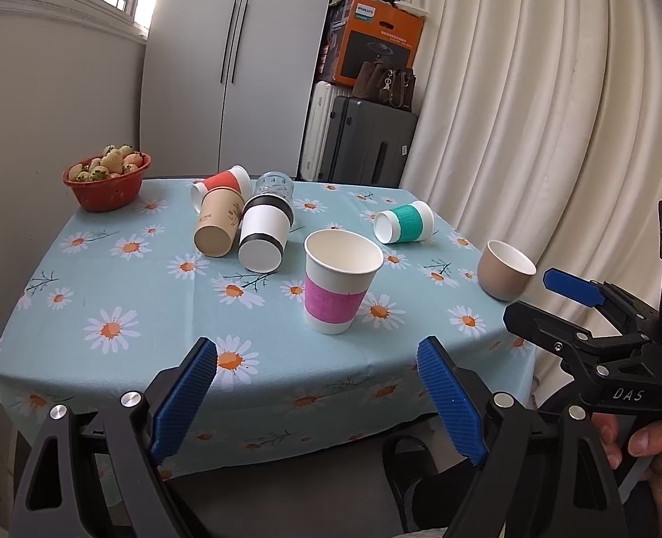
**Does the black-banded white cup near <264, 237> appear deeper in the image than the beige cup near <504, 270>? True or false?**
false

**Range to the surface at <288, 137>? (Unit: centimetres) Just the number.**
162.8

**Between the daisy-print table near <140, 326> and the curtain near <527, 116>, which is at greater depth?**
curtain

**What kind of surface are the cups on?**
The cups are on a table covered with a light blue, flower-patterned cloth.

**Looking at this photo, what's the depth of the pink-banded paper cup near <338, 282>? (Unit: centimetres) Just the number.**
25.0

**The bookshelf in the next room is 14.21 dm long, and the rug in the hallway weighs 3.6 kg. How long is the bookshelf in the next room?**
The bookshelf in the next room is 14.21 dm long.

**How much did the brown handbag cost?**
I can't tell the handbag's price from the photo.

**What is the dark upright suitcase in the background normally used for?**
Carrying belongings when travelling

